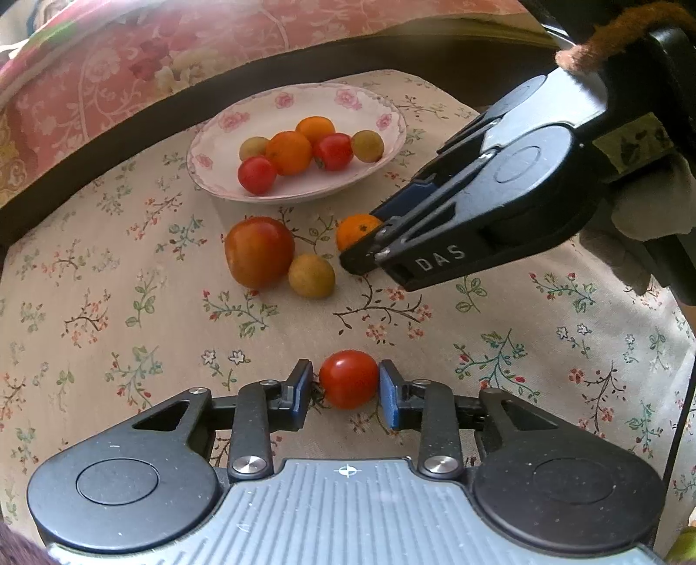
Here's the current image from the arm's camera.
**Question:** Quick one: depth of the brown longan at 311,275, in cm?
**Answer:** 18.3 centimetres.

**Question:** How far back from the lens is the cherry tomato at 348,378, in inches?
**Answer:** 5.7 inches.

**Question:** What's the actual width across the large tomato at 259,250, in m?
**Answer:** 0.041 metres.

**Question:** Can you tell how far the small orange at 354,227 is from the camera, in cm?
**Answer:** 19.2 centimetres.

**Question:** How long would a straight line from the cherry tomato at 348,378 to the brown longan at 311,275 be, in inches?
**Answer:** 2.6 inches.

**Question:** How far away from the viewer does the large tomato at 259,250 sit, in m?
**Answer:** 0.176 metres.

